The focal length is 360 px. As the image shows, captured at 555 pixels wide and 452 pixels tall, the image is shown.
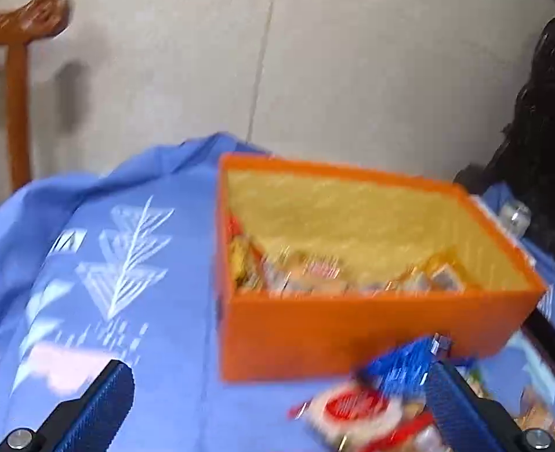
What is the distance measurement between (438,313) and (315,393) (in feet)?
0.432

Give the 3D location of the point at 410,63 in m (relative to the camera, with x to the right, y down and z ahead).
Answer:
(0.223, -0.281, 0.532)

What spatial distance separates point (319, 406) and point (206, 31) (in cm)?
49.9

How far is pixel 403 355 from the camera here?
0.767ft

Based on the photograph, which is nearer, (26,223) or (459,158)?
(26,223)

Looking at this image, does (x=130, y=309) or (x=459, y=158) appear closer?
(x=130, y=309)

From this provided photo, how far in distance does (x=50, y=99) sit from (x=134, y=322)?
1.315 feet

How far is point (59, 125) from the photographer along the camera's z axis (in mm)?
495

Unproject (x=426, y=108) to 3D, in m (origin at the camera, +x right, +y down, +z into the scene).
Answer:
(0.268, -0.218, 0.586)

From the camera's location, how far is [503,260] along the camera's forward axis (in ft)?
1.223

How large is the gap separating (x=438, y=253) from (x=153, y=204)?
429 mm

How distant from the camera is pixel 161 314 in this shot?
34.4 centimetres

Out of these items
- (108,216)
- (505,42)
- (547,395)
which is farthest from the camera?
(505,42)

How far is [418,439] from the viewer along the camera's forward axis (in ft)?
0.790

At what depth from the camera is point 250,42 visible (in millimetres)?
484

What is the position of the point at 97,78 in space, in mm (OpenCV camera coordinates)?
(-274, -235, 469)

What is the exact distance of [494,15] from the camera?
482 millimetres

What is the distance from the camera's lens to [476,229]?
425 mm

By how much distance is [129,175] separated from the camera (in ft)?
1.670

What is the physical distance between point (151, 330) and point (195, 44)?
1.312 feet

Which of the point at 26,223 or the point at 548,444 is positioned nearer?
the point at 548,444

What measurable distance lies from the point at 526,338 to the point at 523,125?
0.382 meters

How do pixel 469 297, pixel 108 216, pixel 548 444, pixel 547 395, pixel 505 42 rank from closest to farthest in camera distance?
pixel 548 444, pixel 469 297, pixel 547 395, pixel 108 216, pixel 505 42
